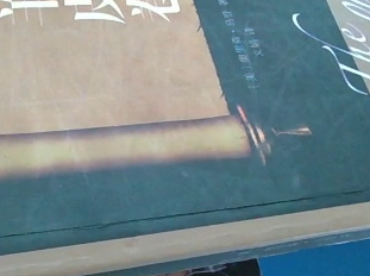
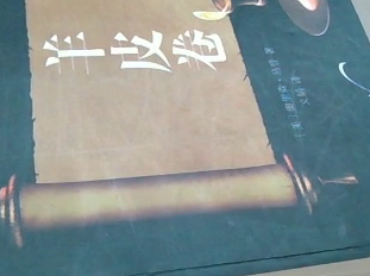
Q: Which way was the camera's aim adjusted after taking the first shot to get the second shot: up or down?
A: up
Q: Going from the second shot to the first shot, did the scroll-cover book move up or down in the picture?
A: up
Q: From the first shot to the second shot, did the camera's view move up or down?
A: up
